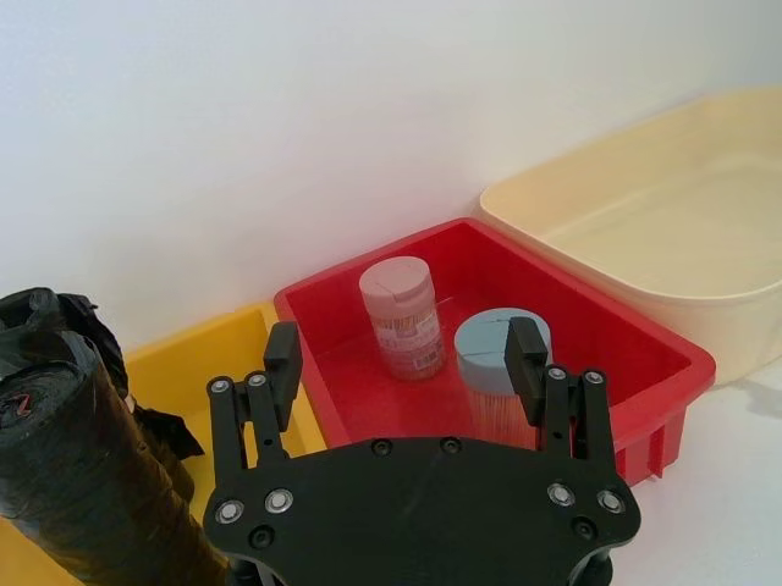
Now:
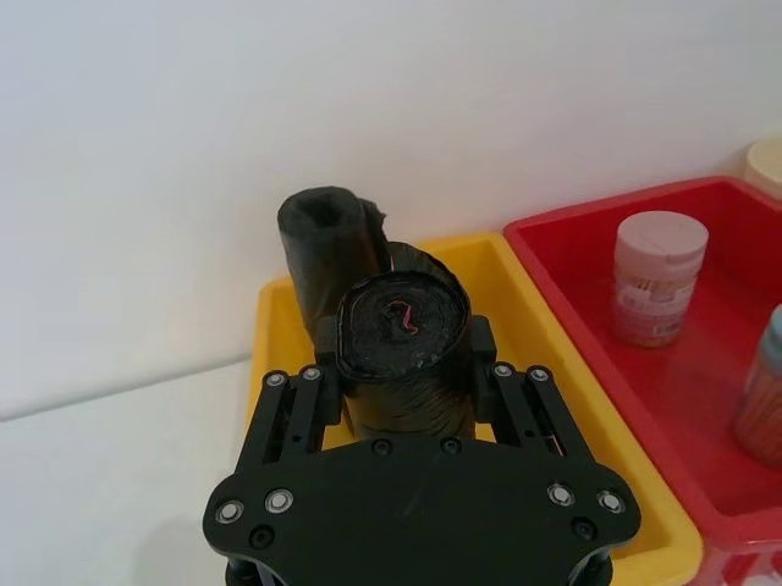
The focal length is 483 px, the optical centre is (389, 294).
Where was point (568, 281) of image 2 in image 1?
[354, 333]
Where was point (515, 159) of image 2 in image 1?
[264, 233]
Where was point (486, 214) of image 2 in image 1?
[255, 285]
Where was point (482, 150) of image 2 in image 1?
[228, 230]
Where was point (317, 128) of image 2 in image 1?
[47, 234]
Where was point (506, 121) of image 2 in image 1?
[244, 201]
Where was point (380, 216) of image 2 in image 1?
[87, 308]
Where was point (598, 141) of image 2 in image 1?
[341, 205]
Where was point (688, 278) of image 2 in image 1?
[423, 311]
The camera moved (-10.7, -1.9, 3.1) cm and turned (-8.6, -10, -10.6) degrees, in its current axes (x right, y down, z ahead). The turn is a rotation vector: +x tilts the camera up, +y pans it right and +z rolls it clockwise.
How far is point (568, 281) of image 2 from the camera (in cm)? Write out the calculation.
In image 1: (354, 333)
Lens distortion: small
Corrected for the turn = (354, 333) rotated by (8.6, 10, 10.6) degrees = (438, 261)
Parallax in x = 438 - 568 = -130 px
Pixels from centre = 438 - 389 = 49 px
Depth = (focal length * move right - pixels from centre * move ahead) / parallax = (483 * (-10.7) - 49 * 3.1) / (-130) = (-5168.1 - 151.9) / (-130) = -5320 / (-130) = 40.9 cm
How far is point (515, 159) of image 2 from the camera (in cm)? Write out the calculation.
In image 1: (264, 233)
Lens distortion: small
Corrected for the turn = (264, 233) rotated by (8.6, 10, 10.6) degrees = (368, 146)
Parallax in x = 368 - 515 = -147 px
Pixels from centre = 368 - 389 = -21 px
Depth = (focal length * move right - pixels from centre * move ahead) / parallax = (483 * (-10.7) - (-21) * 3.1) / (-147) = (-5168.1 - (-65.1)) / (-147) = -5103 / (-147) = 34.7 cm
